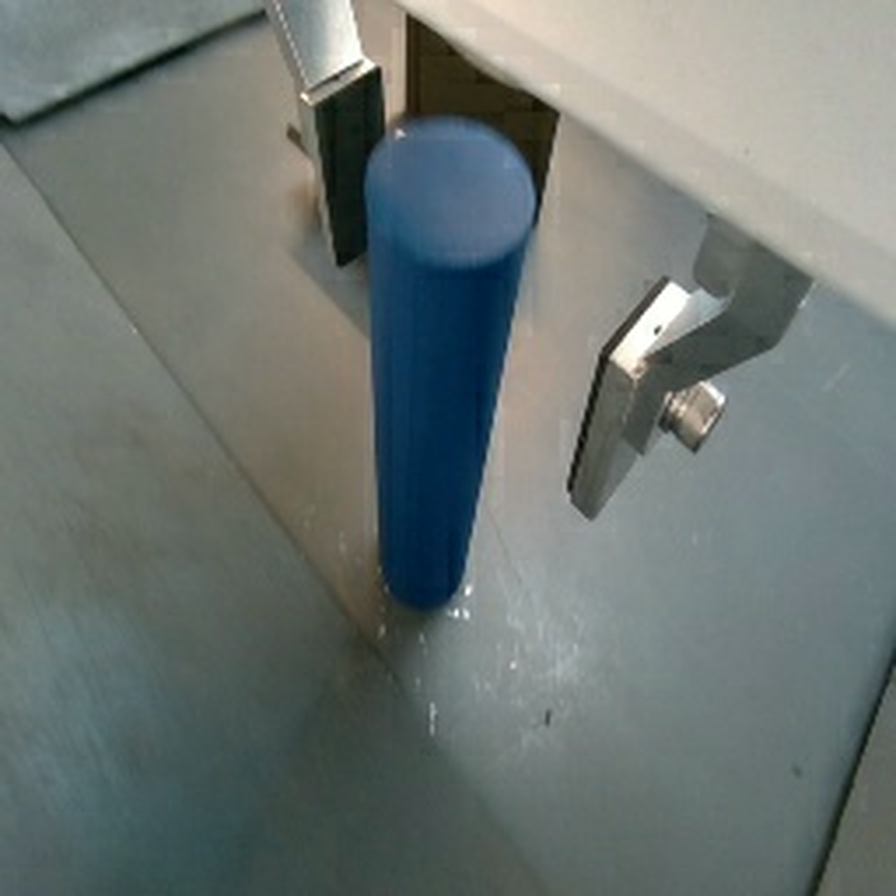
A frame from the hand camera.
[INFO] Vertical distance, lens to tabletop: 0.230 m
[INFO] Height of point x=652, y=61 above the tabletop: 0.196 m
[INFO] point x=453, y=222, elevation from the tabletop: 0.149 m
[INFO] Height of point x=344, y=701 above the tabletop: 0.000 m
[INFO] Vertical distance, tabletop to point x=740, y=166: 0.193 m
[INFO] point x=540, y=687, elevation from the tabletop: 0.000 m
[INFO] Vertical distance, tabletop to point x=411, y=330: 0.129 m
